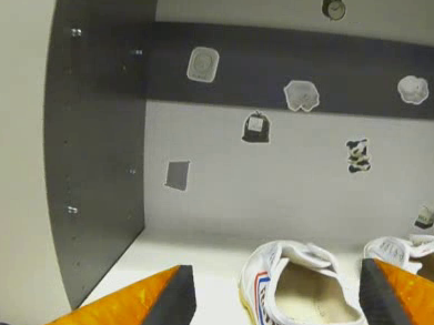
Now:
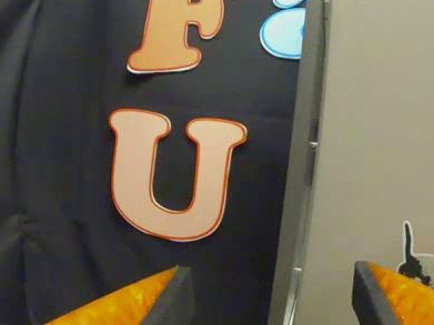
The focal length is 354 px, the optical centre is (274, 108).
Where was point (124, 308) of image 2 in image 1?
on the gripper
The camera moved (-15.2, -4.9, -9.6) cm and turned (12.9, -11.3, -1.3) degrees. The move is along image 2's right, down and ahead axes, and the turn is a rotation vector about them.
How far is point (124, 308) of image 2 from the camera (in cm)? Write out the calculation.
Same point in image 1: it moves with the camera, so can't triangulate
Depth ≈ 9.4 cm
